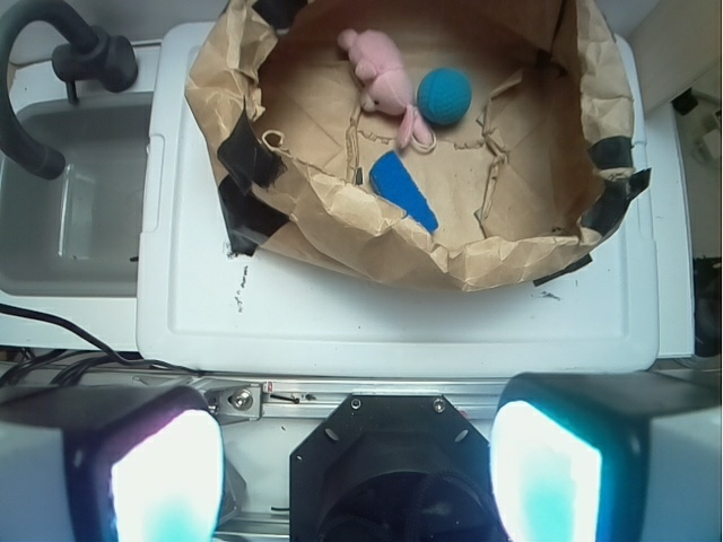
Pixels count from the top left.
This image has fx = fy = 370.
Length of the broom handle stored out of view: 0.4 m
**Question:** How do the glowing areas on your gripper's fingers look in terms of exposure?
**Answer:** They are very bright and overexposed, washing out to white.

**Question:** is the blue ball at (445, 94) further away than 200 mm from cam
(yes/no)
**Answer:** Yes

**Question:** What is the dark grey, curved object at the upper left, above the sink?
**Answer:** A faucet

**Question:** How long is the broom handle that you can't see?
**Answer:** The broom handle is 0.4 m long.

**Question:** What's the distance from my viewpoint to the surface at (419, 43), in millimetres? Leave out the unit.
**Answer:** 288

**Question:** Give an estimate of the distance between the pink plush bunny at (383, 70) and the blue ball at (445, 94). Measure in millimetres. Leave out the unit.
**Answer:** 50

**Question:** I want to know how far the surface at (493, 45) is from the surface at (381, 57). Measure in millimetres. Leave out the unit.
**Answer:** 92

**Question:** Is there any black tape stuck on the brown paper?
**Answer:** Yes, there are pieces of black tape on the brown paper.

